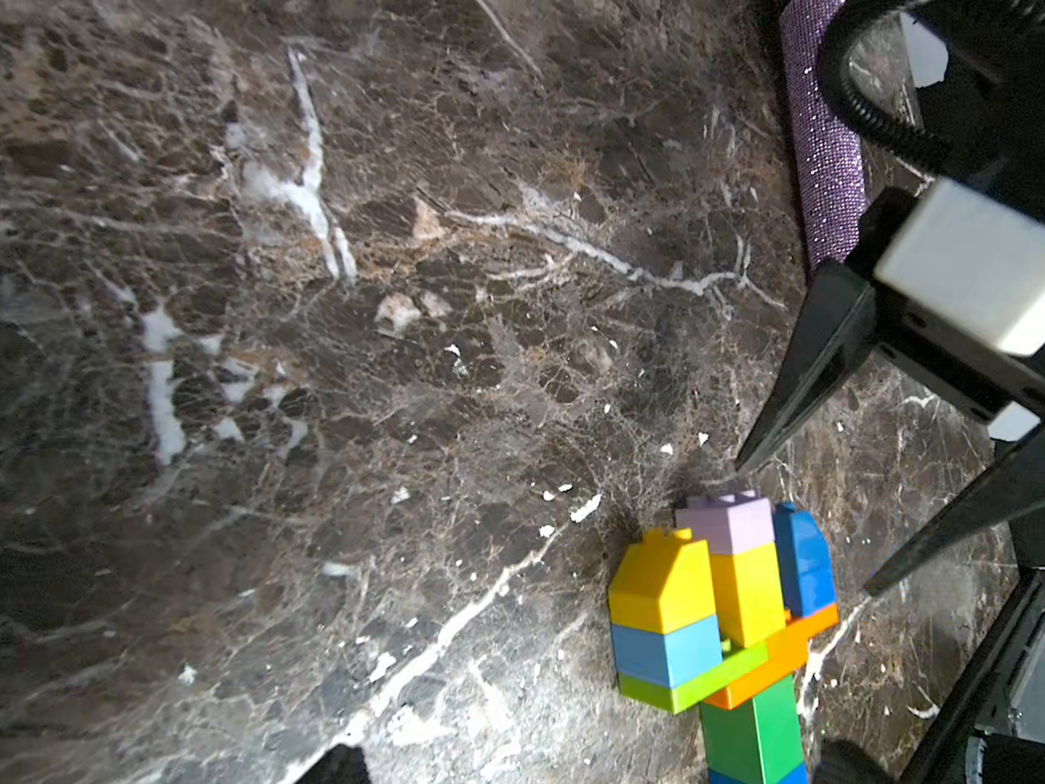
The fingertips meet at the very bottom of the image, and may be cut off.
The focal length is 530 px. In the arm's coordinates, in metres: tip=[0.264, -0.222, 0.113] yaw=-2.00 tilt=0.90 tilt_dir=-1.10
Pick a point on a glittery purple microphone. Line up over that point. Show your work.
Glittery purple microphone: pixel (827, 140)
Spot straight below the gripper: (393, 680)
Offset right in the image ~ 0.247 m
Offset up in the image ~ 0.289 m
Image right, in the arm's axes = (cos(yaw), sin(yaw)) = (cos(-2.00), sin(-2.00)) = (-0.416, -0.909)
Image up, in the arm's axes = (-sin(yaw), cos(yaw)) = (0.909, -0.416)
Move = offset right * image right + offset up * image up = 0.247 * (-0.416, -0.909) + 0.289 * (0.909, -0.416) = (0.160, -0.345) m
Goal = tip + move = (0.264, -0.222) + (0.160, -0.345) = (0.424, -0.567) m
Length of the move = sqrt(0.160**2 + (-0.345)**2) = 0.380 m
Lined up already (within 0.02 m)? 0.380 >= 0.02, so no
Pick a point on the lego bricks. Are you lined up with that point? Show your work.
Lego bricks: pixel (734, 651)
Spot straight below the gripper: (393, 680)
Offset right in the image ~ 0.137 m
Offset up in the image ~ 0.001 m
Image right, in the arm's axes = (cos(yaw), sin(yaw)) = (cos(-2.00), sin(-2.00)) = (-0.416, -0.909)
Image up, in the arm's axes = (-sin(yaw), cos(yaw)) = (0.909, -0.416)
Move = offset right * image right + offset up * image up = 0.137 * (-0.416, -0.909) + 0.001 * (0.909, -0.416) = (-0.056, -0.125) m
Goal = tip + move = (0.264, -0.222) + (-0.056, -0.125) = (0.208, -0.347) m
Length of the move = sqrt((-0.056)**2 + (-0.125)**2) = 0.137 m
Lined up (within 0.02 m)? 0.137 >= 0.02, so no
